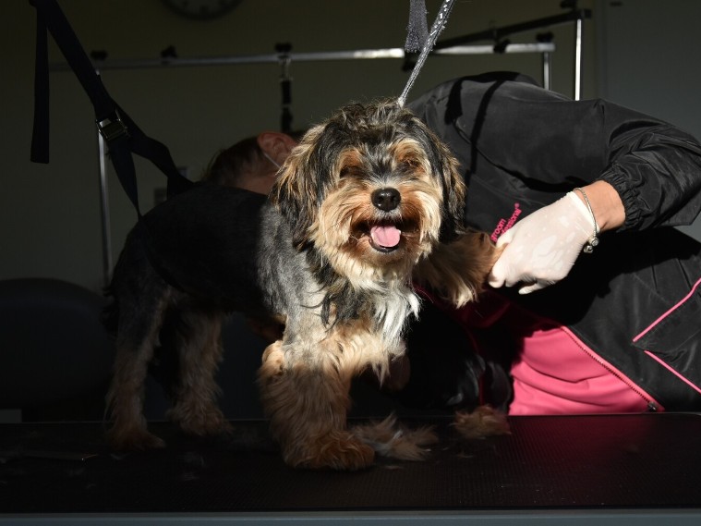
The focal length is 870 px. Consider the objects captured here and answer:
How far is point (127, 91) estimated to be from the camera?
579 centimetres

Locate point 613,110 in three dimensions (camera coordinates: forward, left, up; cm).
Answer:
(213, -65, 37)

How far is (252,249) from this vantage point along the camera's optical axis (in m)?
2.12

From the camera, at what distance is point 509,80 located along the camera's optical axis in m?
2.39

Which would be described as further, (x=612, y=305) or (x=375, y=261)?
(x=612, y=305)

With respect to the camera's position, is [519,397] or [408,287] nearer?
[408,287]

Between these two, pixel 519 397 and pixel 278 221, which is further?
pixel 519 397

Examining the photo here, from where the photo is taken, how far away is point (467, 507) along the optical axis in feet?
4.96

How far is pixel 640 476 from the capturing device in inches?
67.2

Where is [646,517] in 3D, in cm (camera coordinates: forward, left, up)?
(144, -49, -42)

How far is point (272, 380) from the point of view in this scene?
2.03 m

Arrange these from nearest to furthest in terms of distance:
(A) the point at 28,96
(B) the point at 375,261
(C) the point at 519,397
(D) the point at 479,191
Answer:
(B) the point at 375,261, (D) the point at 479,191, (C) the point at 519,397, (A) the point at 28,96

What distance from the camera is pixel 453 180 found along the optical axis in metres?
1.99

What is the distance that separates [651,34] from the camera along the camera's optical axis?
5612 millimetres

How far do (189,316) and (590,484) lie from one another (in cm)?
127

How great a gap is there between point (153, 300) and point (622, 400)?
1.37 meters

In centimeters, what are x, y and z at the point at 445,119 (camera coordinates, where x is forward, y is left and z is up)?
(237, -26, 39)

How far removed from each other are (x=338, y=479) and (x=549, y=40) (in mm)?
2965

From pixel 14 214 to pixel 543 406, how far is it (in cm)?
423

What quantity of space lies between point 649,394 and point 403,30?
12.7ft

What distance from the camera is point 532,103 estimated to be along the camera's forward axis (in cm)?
221

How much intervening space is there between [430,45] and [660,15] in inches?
166

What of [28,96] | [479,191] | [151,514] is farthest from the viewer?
[28,96]
